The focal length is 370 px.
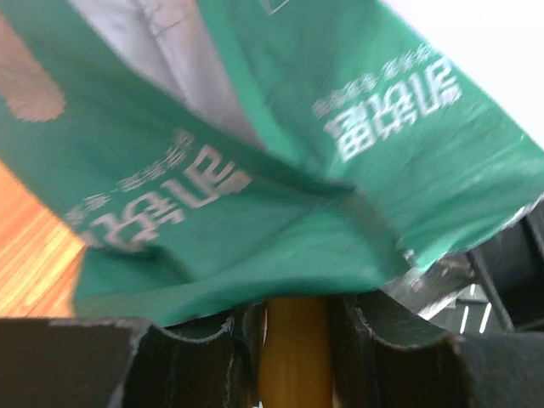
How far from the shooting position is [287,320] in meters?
0.10

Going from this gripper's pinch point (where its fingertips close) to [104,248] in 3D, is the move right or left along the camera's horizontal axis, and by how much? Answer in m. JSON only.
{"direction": "left", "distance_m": 0.057}

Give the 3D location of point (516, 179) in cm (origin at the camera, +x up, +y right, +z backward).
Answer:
(0.8, 7.6, -10.8)

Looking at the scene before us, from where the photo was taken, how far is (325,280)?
95mm

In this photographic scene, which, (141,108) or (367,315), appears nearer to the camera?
(367,315)

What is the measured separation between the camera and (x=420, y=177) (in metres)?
0.11

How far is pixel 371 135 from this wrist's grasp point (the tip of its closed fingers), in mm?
59

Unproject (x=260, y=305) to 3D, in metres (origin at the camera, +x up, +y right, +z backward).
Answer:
(-0.027, -0.003, -0.097)

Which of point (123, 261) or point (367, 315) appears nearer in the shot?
point (367, 315)

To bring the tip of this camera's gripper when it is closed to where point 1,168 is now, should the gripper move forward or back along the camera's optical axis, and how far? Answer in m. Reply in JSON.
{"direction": "forward", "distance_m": 0.119}

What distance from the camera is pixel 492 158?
4.25 inches

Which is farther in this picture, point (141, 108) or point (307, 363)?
point (141, 108)

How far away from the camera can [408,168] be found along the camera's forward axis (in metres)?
0.11

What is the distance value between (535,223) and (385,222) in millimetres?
61

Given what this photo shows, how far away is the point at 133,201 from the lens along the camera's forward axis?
10.8 cm

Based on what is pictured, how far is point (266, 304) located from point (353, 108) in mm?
64

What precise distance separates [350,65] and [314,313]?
7.5 centimetres

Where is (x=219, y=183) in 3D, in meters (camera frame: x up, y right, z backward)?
(0.006, -0.015, -0.111)

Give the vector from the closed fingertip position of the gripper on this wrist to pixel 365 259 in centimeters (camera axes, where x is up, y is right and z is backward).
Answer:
(0.4, 1.4, 5.2)

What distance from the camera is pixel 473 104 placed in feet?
0.36

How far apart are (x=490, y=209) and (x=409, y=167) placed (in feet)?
0.09

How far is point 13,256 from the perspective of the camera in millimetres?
274

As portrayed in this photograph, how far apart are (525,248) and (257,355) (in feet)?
0.35

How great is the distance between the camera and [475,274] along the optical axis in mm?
132

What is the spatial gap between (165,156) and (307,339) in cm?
6.7
